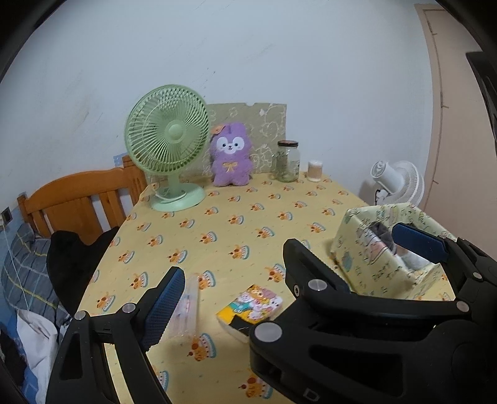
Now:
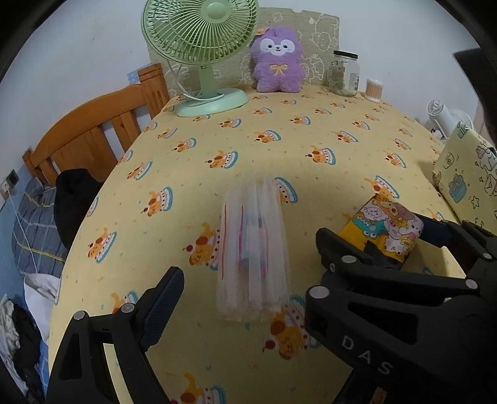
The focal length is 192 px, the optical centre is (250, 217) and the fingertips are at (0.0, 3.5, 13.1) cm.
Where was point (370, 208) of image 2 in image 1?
[243, 294]
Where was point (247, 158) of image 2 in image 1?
[192, 256]
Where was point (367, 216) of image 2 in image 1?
[240, 300]
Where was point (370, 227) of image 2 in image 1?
[239, 306]
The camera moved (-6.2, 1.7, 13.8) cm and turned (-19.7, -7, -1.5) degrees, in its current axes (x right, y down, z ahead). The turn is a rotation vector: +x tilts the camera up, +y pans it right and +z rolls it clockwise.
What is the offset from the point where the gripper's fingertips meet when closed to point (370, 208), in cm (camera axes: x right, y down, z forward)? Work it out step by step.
In image 1: (243, 294)
Lens distortion: too large to triangulate
Estimated depth ≈ 12.1 cm
Right of the camera ≈ 8.8 cm
Down from the camera ≈ -0.7 cm
Offset = (right, down, depth) - fingertips = (8.8, -0.7, 12.1) - (0.0, 3.5, 13.1) = (8.8, -4.2, -1.0) cm
Is that point where the fingertips would close? no
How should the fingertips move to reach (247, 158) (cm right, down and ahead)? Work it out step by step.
In image 1: (192, 256)
Lens distortion: too large to triangulate
Estimated depth ≈ 21.3 cm
Right of the camera ≈ -0.4 cm
Down from the camera ≈ -6.8 cm
Offset = (right, down, depth) - fingertips = (-0.4, -6.8, 21.3) - (0.0, 3.5, 13.1) = (-0.4, -10.3, 8.2) cm
Is that point where the fingertips would close? no
